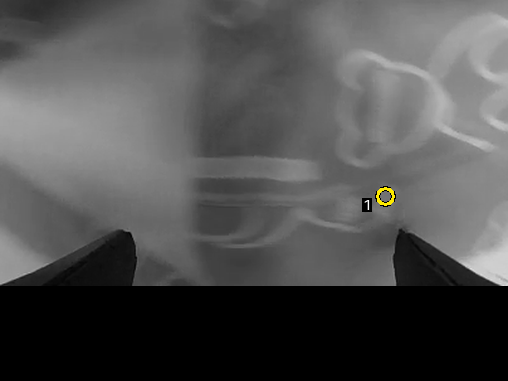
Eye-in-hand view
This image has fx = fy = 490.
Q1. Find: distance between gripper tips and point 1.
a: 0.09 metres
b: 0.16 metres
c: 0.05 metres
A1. c

